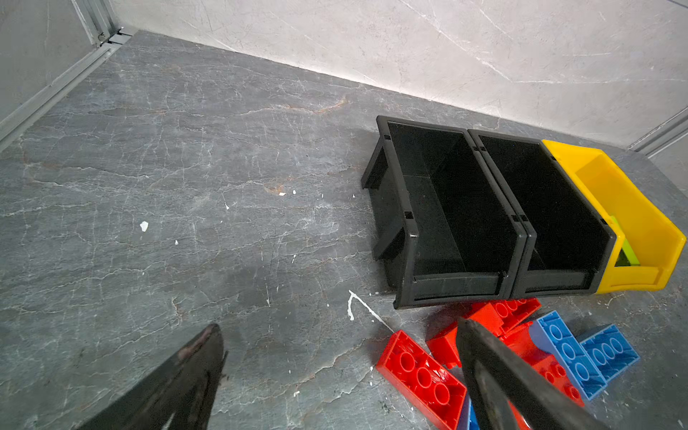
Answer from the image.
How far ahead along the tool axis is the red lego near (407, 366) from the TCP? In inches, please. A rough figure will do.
2 in
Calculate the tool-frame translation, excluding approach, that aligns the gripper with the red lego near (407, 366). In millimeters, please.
right: 53 mm, down: 110 mm
